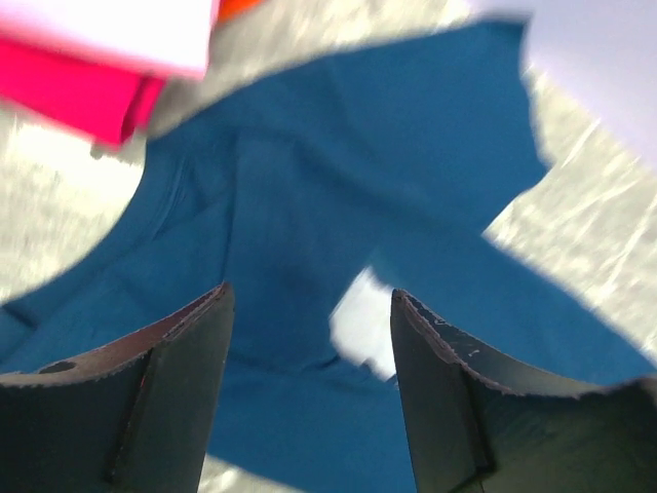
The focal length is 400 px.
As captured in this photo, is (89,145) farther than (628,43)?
No

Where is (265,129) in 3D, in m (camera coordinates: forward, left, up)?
(0.290, 0.045, 0.086)

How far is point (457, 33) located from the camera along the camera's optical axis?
1.142 feet

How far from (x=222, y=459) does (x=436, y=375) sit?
26.9 cm

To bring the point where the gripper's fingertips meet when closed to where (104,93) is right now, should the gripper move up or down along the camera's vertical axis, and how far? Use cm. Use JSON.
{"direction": "up", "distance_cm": 9.4}

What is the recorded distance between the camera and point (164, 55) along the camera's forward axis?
0.188 m

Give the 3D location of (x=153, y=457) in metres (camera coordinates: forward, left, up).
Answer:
(0.084, 0.037, -0.044)

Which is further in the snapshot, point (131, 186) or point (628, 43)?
point (628, 43)

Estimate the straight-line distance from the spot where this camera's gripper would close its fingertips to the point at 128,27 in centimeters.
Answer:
14.6

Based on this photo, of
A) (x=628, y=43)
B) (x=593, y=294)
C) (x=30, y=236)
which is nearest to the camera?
(x=30, y=236)

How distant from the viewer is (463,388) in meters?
0.071

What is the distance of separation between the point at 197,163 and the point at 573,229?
389 millimetres

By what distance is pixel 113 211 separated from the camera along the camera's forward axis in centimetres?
26.2

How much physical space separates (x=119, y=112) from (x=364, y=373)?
0.262 m

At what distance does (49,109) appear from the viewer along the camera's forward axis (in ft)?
0.641

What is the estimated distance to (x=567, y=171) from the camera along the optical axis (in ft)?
1.374

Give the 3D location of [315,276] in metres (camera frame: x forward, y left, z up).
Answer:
(0.316, 0.009, -0.022)

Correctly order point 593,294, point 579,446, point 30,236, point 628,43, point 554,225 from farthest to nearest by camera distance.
1. point 593,294
2. point 554,225
3. point 628,43
4. point 30,236
5. point 579,446

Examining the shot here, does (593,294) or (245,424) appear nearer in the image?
(245,424)

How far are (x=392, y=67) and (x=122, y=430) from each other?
0.327 m

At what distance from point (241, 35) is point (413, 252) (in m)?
0.216

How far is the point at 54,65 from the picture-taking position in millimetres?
186

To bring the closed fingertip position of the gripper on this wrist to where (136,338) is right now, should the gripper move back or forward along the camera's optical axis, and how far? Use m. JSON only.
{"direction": "back", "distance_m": 0.054}

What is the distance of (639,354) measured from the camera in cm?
49.0

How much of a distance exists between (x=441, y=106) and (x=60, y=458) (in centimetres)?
35.8

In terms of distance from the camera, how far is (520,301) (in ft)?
1.330

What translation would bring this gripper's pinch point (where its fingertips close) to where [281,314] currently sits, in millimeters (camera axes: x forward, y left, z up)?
(158, 29, -32)
